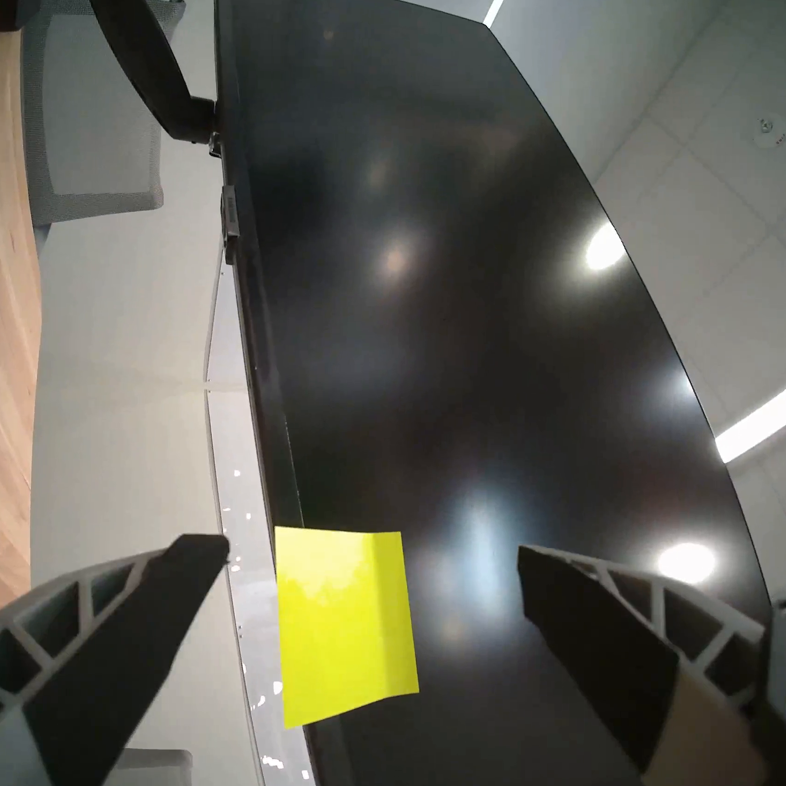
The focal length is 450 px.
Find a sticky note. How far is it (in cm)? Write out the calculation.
Location: (345, 632)
Edge pixels: (341, 531), (351, 709)
Size in the image = sqrt((351 - 341)^2 + (709 - 531)^2) = 178 px
Actual size ≈ 7.7 cm
Depth = focal length * actual size / size in the image = 450 * 7.7 / 178 = 19.5 cm
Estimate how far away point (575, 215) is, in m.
0.399
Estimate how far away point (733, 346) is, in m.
1.757
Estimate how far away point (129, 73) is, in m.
0.376
